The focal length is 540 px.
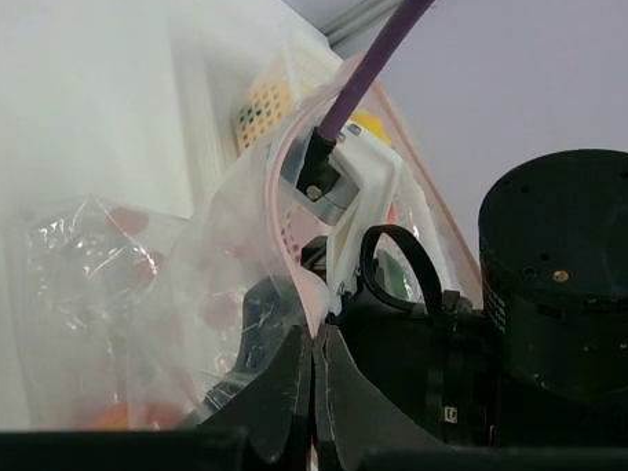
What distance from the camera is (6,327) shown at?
11.59 inches

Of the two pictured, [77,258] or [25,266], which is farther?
[77,258]

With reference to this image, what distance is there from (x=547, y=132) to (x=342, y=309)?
2.097 ft

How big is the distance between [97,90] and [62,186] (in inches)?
3.96

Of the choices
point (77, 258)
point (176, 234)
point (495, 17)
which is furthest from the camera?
point (495, 17)

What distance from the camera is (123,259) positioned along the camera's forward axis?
1.254ft

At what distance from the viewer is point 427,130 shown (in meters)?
0.839

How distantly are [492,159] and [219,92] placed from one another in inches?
16.25

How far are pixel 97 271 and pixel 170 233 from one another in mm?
83

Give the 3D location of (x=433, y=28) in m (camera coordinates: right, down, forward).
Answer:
(0.184, -0.320, 0.855)

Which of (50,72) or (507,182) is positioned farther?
(50,72)

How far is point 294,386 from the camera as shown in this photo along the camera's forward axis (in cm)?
9.8

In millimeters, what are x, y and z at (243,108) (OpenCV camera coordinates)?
(-72, -128, 553)

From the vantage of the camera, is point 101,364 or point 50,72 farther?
point 50,72

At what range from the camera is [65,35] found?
16.47 inches

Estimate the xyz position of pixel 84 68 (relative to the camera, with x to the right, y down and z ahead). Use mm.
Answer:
(-178, -129, 422)

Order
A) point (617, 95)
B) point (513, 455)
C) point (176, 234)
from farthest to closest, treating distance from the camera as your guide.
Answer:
point (617, 95) → point (176, 234) → point (513, 455)

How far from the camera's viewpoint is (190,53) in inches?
21.78

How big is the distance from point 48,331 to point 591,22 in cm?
75.3

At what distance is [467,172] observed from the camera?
796 millimetres

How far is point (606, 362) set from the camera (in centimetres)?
14.9

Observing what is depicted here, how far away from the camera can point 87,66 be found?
0.425 m

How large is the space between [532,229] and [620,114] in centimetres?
66.4
